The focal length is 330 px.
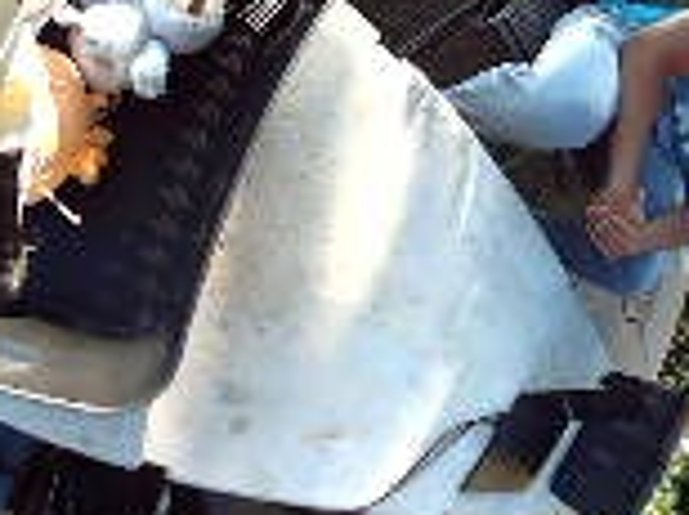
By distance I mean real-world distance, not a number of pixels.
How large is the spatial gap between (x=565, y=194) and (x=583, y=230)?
129mm

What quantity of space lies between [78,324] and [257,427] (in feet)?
0.769

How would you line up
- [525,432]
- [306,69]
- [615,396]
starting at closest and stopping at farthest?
[306,69] < [615,396] < [525,432]

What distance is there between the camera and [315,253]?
375mm

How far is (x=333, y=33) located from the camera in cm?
36.4

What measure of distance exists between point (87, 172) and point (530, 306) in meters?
0.687

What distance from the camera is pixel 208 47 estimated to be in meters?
0.295

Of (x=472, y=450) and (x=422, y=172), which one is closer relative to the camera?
(x=422, y=172)

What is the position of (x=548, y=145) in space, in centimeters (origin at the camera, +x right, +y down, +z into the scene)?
(32.9, -19.3, 49.8)

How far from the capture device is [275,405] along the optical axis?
37.3 cm

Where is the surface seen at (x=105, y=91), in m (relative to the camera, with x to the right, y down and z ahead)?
(-0.191, -0.145, 0.228)

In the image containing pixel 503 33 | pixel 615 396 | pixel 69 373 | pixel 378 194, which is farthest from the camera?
pixel 503 33

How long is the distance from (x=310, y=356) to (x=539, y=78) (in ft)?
1.709

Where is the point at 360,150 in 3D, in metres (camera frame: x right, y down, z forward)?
(0.018, -0.125, 0.391)

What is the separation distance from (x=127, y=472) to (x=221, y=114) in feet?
1.903

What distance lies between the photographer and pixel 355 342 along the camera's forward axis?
0.413 metres

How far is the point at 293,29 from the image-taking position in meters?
0.250

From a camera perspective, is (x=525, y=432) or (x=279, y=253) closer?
(x=279, y=253)

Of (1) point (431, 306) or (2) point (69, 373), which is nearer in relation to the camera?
(2) point (69, 373)

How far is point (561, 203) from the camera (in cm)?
94.1

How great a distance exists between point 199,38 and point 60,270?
0.237 meters

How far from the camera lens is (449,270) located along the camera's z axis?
47.7 cm

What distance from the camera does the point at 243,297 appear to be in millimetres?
341
